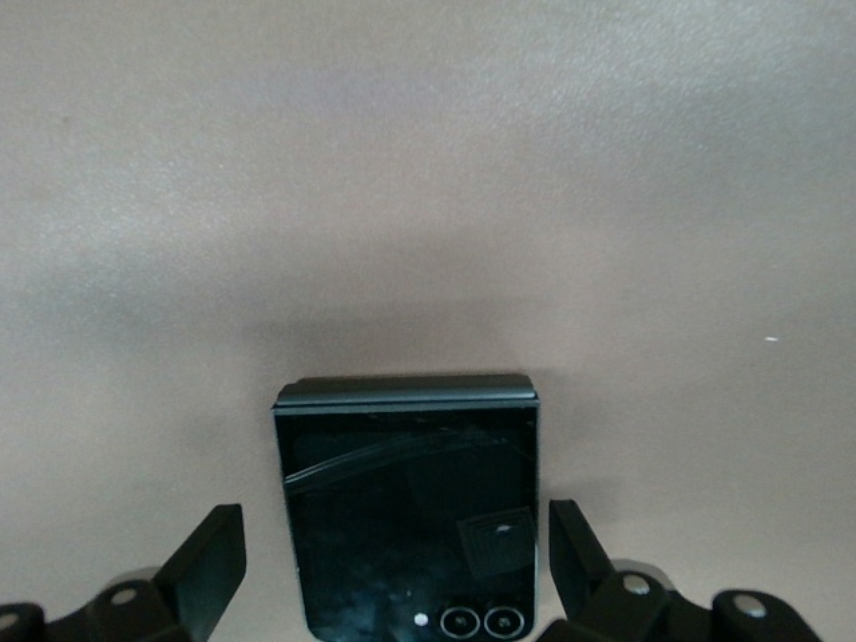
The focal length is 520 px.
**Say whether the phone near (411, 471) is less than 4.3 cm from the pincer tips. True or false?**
True.

